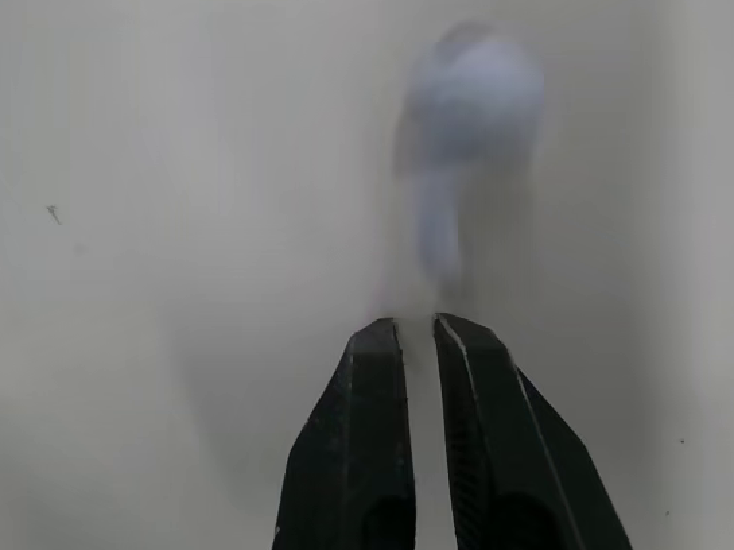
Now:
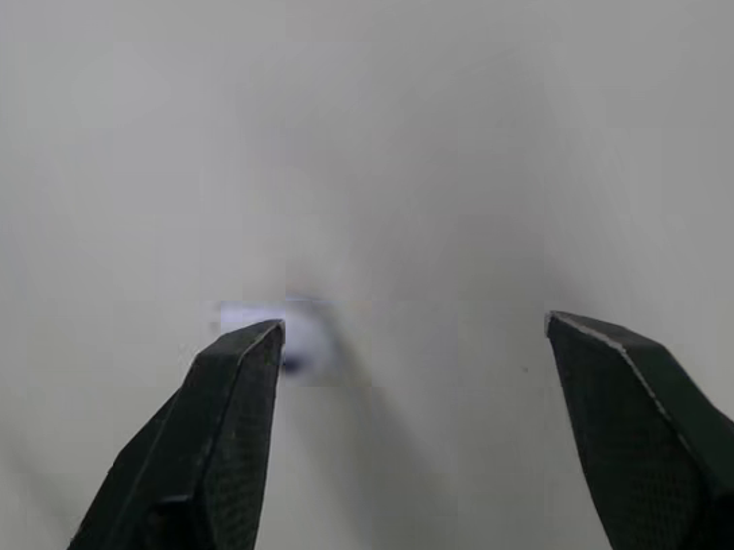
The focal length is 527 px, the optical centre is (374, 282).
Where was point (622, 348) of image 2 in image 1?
on the gripper
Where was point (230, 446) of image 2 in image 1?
on the gripper
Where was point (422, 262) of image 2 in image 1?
[649, 267]
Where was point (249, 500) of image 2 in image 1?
on the gripper
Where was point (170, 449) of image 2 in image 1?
on the gripper
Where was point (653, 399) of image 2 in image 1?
on the gripper
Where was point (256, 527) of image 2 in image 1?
on the gripper
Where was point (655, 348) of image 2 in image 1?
on the gripper
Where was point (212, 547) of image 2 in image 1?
on the gripper
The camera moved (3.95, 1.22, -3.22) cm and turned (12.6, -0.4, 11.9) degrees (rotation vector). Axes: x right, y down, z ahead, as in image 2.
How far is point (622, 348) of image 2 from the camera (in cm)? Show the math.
Same point in image 1: it moves with the camera, so can't triangulate
Estimated depth ≈ 7.5 cm
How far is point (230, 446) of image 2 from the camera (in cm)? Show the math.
Same point in image 1: it moves with the camera, so can't triangulate
Estimated depth ≈ 6.8 cm
